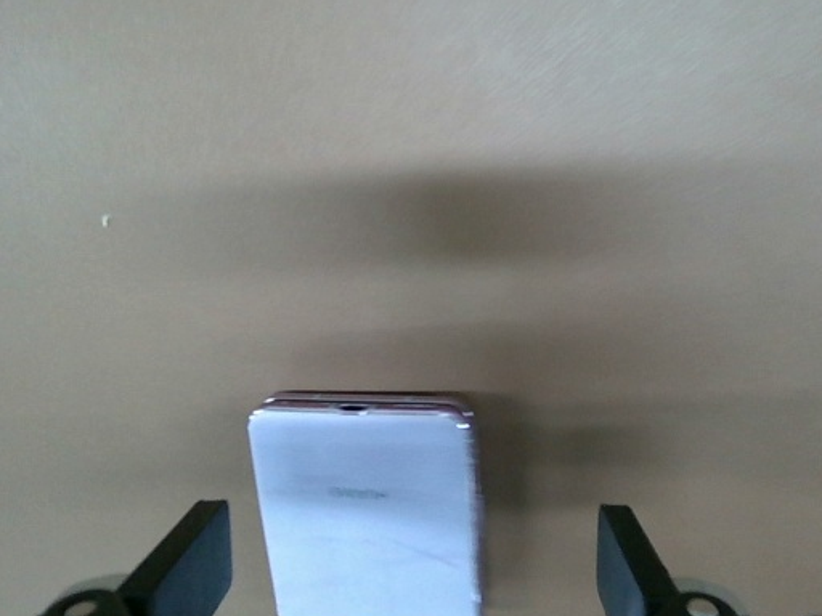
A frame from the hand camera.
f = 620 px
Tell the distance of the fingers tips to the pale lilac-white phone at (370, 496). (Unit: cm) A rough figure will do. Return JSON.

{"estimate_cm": 4}

